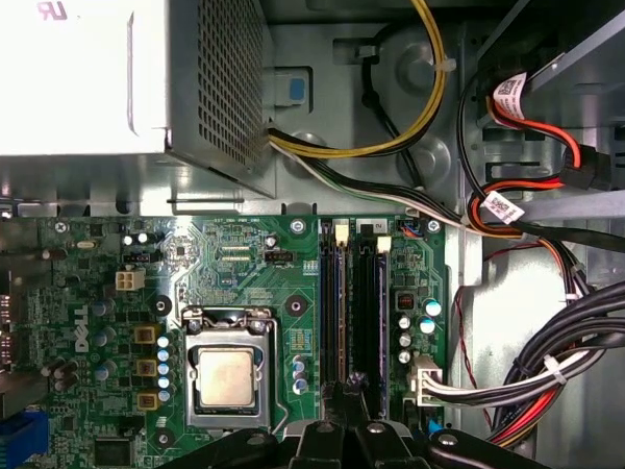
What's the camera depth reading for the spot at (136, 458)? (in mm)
230
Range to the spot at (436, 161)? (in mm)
229
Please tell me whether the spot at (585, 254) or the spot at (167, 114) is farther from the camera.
spot at (585, 254)
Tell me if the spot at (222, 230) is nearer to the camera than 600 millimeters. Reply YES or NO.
YES
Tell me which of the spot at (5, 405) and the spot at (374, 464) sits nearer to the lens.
spot at (374, 464)
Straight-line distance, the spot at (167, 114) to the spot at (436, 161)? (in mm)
176
